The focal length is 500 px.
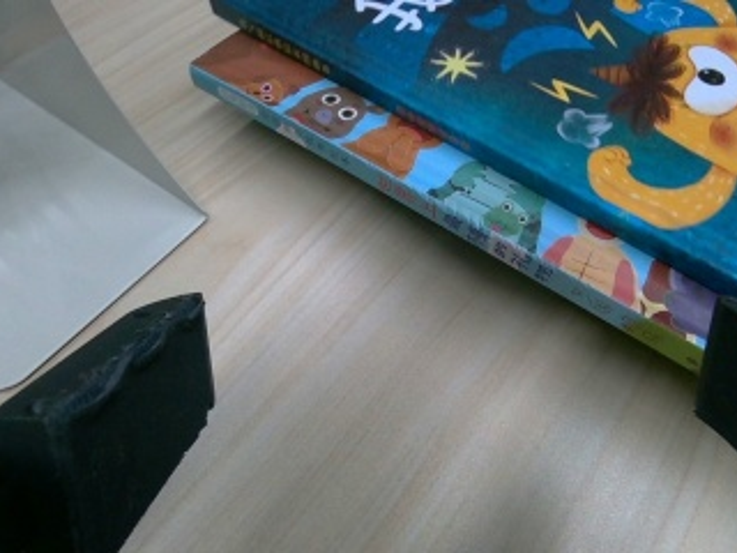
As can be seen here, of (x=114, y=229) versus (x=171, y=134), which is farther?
(x=171, y=134)

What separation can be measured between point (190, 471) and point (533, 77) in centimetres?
15.8

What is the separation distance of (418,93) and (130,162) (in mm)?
114

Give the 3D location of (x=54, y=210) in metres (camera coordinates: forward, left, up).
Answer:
(0.193, 0.115, 0.024)

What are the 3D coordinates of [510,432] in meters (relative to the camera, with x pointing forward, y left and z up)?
(0.142, -0.041, -0.045)

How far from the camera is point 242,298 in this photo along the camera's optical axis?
0.560ft

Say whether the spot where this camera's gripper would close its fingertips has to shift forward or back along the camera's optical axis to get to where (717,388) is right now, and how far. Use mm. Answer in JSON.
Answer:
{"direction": "back", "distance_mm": 35}

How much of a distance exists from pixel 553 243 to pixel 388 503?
0.084 m

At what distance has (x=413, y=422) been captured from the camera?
0.478ft

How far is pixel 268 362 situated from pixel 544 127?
4.37 inches

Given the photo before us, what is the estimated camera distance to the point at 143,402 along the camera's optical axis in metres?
0.069

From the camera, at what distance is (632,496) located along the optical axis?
0.130 meters

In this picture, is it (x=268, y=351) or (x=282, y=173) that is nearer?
(x=268, y=351)

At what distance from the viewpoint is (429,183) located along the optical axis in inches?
5.86

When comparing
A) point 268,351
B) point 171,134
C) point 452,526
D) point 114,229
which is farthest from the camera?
point 171,134

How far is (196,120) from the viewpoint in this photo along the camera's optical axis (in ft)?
0.711

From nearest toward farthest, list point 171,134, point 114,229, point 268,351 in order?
1. point 268,351
2. point 114,229
3. point 171,134

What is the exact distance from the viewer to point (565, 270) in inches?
5.06

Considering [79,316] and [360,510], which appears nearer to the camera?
[360,510]

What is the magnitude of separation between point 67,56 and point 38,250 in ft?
0.223

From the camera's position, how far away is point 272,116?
0.570ft

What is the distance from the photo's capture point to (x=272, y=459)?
0.471 feet

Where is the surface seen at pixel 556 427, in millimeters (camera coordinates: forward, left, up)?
(141, -55, -44)

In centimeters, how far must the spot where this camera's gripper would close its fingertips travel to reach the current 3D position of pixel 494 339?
5.1

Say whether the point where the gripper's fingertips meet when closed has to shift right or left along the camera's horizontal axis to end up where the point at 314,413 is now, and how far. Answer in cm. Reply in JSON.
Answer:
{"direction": "left", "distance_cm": 3.5}

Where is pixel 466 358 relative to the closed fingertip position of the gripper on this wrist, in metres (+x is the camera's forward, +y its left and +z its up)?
(0.042, -0.012, -0.018)

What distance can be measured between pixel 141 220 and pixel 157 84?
3.09 inches
